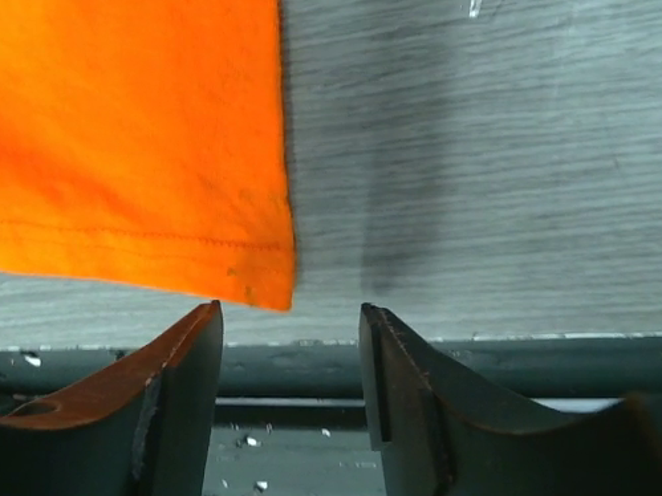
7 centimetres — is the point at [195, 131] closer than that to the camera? no
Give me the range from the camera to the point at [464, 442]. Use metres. Roughly 0.064 metres.
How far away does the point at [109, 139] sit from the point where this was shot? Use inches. It's about 5.4 inches away.
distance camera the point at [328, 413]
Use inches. Roughly 7.7 inches from the viewpoint.
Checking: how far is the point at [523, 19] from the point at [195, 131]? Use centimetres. The distance is about 8.0 centimetres.
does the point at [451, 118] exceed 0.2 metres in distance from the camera no
